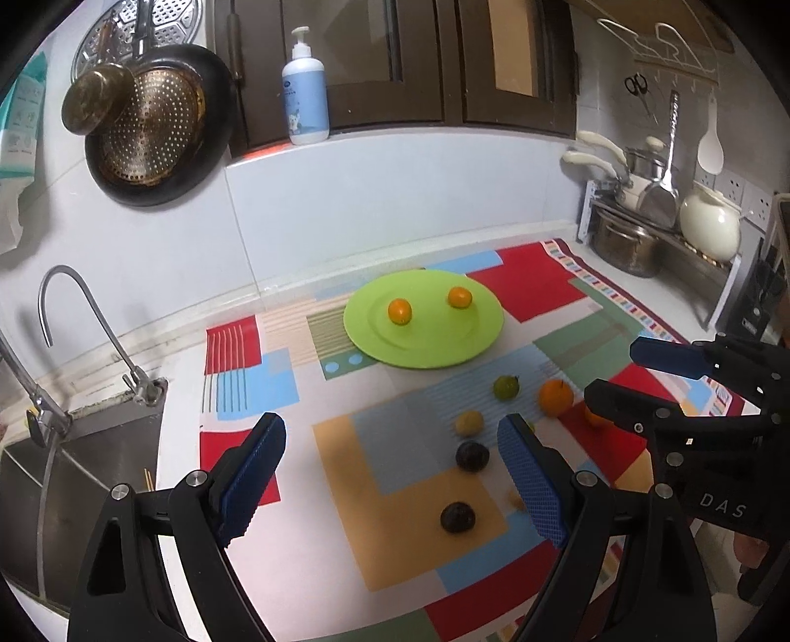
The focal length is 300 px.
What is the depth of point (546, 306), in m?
0.43
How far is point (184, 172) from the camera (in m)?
0.27
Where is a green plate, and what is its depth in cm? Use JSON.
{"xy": [459, 346], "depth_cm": 36.7}
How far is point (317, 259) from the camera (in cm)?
45.1
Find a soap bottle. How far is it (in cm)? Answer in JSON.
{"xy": [305, 94], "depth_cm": 29.5}
